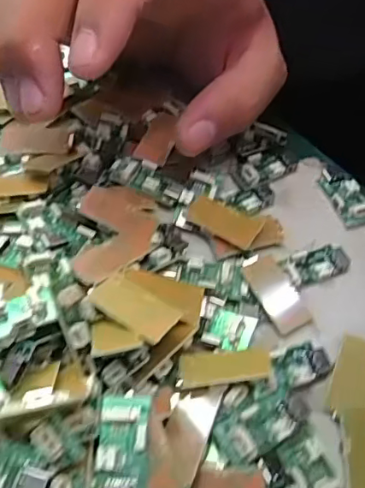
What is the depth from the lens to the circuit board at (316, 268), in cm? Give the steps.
Edge pixels: (288, 273), (348, 256)
Physical size across the line of sight ~ 2.5 cm
Size in the image = sqrt((348 - 288)**2 + (273 - 256)**2) = 62 px
Focal length ~ 540 px
Distance from the camera = focal length * physical size / size in the image = 540 * 2.5 / 62 = 21.8 cm
